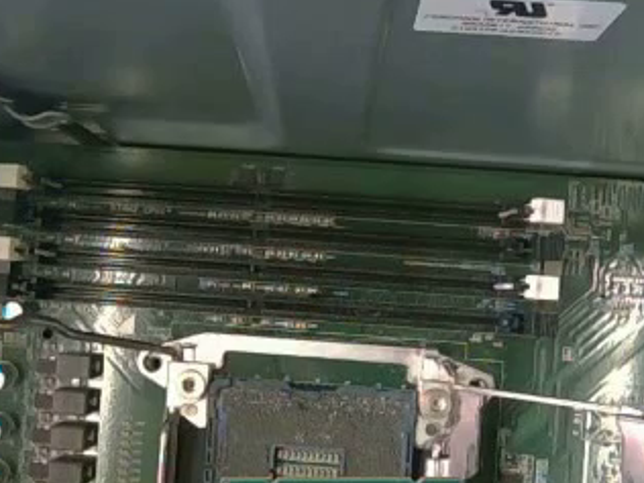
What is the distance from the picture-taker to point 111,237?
0.238m

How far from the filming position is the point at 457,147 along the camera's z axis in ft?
0.746

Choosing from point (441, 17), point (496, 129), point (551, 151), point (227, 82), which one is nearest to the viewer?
point (441, 17)

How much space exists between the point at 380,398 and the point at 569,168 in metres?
0.086

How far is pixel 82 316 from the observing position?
9.34 inches

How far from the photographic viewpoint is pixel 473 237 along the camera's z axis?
0.773 feet

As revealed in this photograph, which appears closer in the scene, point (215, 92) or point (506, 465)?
point (215, 92)

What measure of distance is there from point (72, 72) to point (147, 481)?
0.393ft

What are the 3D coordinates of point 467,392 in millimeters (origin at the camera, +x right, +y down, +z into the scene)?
(41, 42, 225)

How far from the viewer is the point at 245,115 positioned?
0.205 m

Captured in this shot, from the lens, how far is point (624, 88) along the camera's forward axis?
0.536ft

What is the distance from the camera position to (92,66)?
176 millimetres

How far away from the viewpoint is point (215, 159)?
241 millimetres

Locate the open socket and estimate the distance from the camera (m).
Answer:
(306,428), 0.230 m

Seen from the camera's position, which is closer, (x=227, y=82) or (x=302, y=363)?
(x=227, y=82)

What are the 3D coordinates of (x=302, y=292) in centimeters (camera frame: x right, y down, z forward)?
(-0.6, 1.5, 23.6)

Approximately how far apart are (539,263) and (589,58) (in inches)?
3.38

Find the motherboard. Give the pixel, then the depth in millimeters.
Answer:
[622,400], 234 millimeters

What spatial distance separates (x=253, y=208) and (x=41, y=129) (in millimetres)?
65
